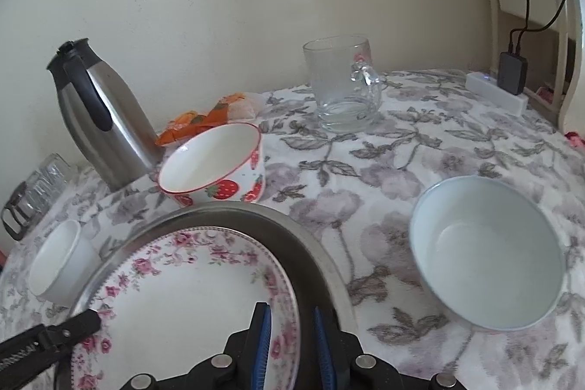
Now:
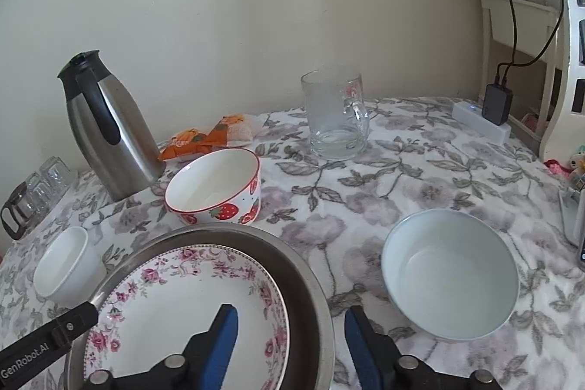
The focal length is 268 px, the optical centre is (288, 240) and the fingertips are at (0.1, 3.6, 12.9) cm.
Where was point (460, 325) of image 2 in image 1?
[503, 311]
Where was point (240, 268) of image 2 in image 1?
[240, 252]
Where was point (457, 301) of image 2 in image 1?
[495, 282]
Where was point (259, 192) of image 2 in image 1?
[263, 169]
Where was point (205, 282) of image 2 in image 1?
[202, 270]
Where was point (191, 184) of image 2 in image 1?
[187, 165]
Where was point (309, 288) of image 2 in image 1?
[323, 273]
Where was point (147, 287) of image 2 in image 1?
[139, 279]
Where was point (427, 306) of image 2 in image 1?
[463, 289]
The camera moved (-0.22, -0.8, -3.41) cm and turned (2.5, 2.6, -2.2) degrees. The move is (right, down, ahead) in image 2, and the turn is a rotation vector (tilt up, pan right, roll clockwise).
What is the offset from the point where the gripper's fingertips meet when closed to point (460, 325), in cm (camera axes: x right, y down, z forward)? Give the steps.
Same point in image 1: (503, 311)
Lens distortion: too large to triangulate
Estimated depth: about 16.6 cm
Right of the camera: about 13.1 cm
Down from the camera: about 6.5 cm
Offset = (right, down, depth) - fingertips = (13.1, 6.5, 16.6) - (0.1, 3.6, 12.9) = (13.0, 2.9, 3.7) cm
If I closed now, would that point be between the fingertips? no
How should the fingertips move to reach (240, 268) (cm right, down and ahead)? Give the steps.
Same point in image 1: (240, 252)
Lens distortion: small
Corrected for the turn = (240, 252) rotated by (-2.5, -2.6, 2.2) degrees = (227, 262)
Parallax in x = 227 - 240 = -13 px
Pixels from centre = 227 - 288 = -61 px
Depth = (focal length * move right - pixels from centre * move ahead) / parallax = (268 * (-0.22) - (-61) * (-3.41)) / (-13) = (-58.96 - 208.01) / (-13) = -266.97 / (-13) = 20.5 cm
Right of the camera = (x - centre x) * depth / focal length = (240 - 288) * 20.5 / 268 = -3.7 cm
Down from the camera = (y - centre y) * depth / focal length = (268 - 240) * 20.5 / 268 = 2.1 cm
Offset = (right, down, depth) - fingertips = (-3.7, 2.1, 20.5) - (0.1, 3.6, 12.9) = (-3.8, -1.5, 7.6) cm
If I closed now, would that point be between the fingertips? no
